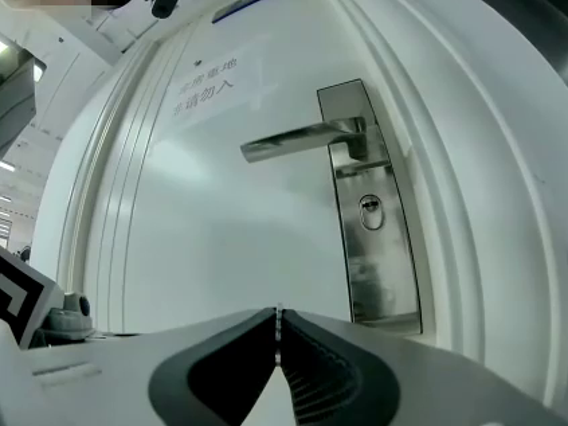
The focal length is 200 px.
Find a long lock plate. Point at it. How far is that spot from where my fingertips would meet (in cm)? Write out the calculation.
Where the fingertips would meet: at (274, 305), depth ≈ 10.7 cm
Long lock plate: at (369, 214), depth ≈ 19.8 cm
Ahead = object depth − fingertip depth = 19.8 − 10.7 = 9.1 cm
Right of the fingertips ≈ 9.1 cm
Down from the fingertips ≈ -4.9 cm
Straight-line distance = √(ahead² + right² + down²) = √(9.1² + 9.1² + (-4.9)²) = 13.8 cm
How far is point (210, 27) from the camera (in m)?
0.559
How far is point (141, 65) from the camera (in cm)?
69.1
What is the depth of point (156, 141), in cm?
42.8
